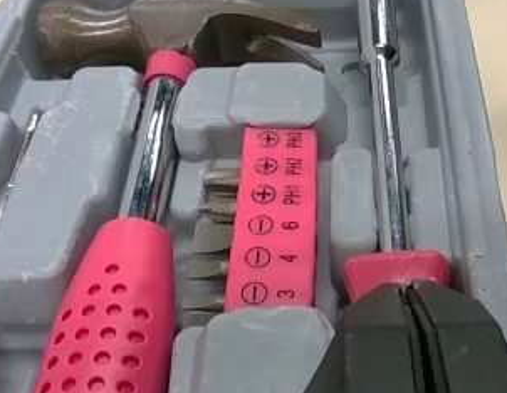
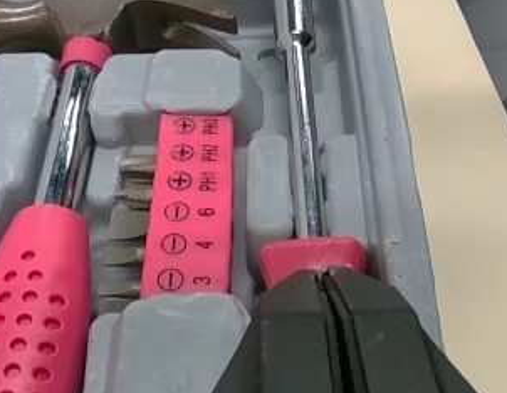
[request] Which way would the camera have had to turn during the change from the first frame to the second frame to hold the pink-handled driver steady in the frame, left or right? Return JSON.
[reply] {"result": "left"}
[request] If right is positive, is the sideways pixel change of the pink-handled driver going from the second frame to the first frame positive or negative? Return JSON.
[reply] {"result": "positive"}
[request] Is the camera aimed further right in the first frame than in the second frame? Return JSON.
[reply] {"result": "no"}
